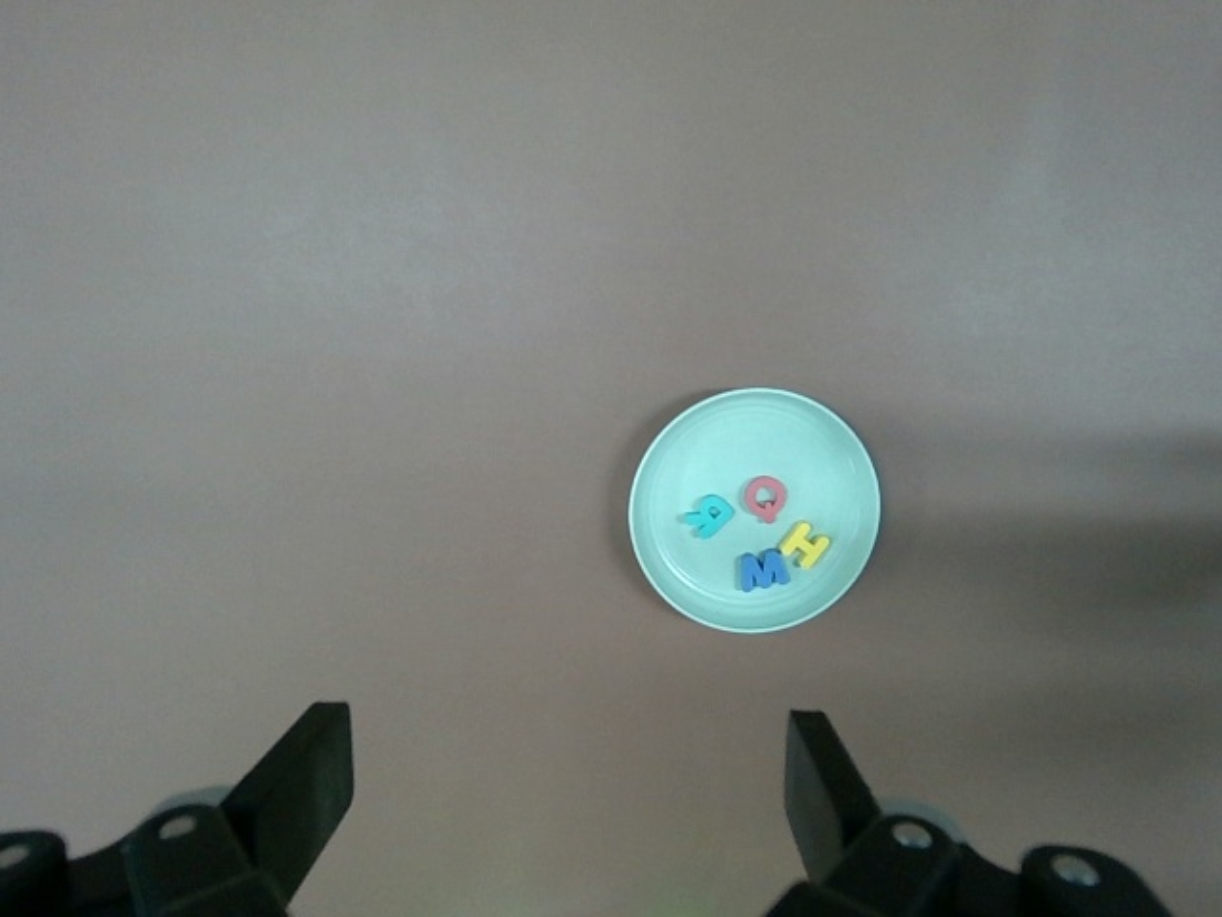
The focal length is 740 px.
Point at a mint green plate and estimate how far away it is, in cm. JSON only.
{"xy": [745, 434], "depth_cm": 59.5}
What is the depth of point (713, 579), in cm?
61.6
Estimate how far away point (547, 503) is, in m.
0.61
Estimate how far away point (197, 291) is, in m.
0.58
